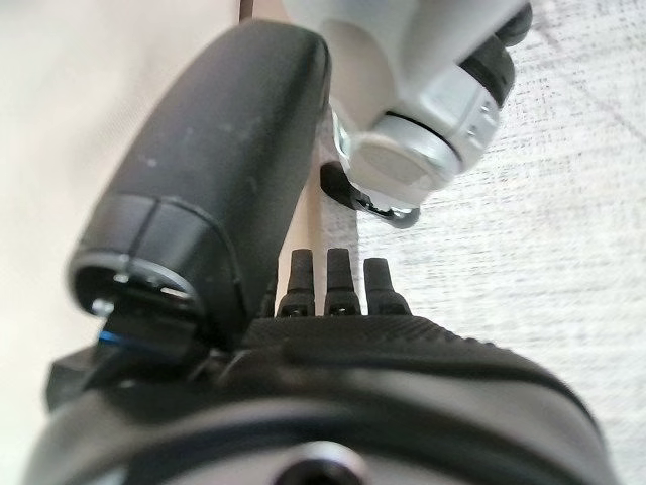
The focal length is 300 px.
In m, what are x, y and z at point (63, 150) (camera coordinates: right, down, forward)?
(-0.217, -0.083, 0.280)

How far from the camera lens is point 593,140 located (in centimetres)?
45.6

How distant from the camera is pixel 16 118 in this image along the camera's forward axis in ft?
0.90

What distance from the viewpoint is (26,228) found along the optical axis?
26.8cm

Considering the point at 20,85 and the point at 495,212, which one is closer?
the point at 20,85

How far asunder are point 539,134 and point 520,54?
0.14m

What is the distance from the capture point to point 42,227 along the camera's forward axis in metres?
0.27

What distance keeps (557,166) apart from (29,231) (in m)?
0.68

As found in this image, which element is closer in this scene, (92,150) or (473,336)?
(92,150)

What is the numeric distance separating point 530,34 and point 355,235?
1.388 ft

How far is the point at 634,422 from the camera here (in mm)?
447

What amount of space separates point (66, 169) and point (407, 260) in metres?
0.50

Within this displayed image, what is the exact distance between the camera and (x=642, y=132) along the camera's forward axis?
1.426 feet

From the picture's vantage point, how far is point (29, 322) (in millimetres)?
264

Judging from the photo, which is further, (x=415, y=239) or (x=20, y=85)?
(x=415, y=239)

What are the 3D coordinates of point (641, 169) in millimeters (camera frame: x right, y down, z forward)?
(504, -105, 436)

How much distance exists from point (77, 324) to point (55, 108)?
200 millimetres

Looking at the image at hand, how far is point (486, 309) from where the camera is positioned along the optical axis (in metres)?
0.51

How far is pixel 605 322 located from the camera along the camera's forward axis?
45.6 centimetres

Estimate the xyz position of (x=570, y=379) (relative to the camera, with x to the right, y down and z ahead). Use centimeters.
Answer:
(42.9, 21.9, 47.5)

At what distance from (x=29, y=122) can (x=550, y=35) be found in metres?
0.70
